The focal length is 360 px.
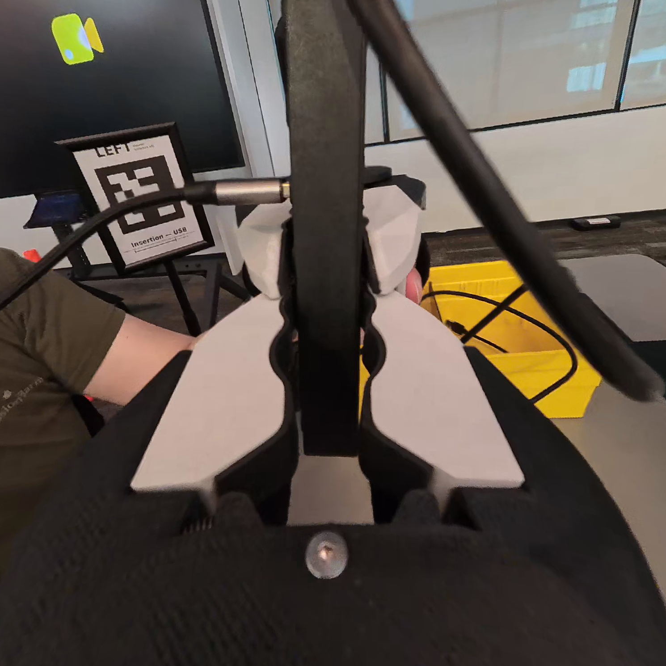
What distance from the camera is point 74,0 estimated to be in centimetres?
111.0

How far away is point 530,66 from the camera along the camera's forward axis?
2244 mm

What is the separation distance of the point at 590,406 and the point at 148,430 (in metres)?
0.465

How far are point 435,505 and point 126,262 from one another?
3.233 ft

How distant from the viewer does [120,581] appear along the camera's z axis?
0.166 ft

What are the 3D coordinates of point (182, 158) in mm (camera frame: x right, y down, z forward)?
(-365, -428, 835)

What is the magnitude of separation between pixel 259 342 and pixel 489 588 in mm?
70

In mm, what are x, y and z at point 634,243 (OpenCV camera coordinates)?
(1970, -601, 2310)

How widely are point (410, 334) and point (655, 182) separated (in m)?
3.468

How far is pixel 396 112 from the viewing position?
247.0 centimetres

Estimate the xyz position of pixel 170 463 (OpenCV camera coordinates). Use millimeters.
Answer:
(-30, 23, 69)

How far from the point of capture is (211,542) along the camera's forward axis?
0.054 meters

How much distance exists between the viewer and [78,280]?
1.847m

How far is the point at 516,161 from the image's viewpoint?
2500 millimetres

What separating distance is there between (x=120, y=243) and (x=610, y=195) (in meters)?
3.164

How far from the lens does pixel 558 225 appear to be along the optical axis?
2714mm

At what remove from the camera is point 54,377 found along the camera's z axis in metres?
0.386

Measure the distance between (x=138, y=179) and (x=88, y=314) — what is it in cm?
56.9
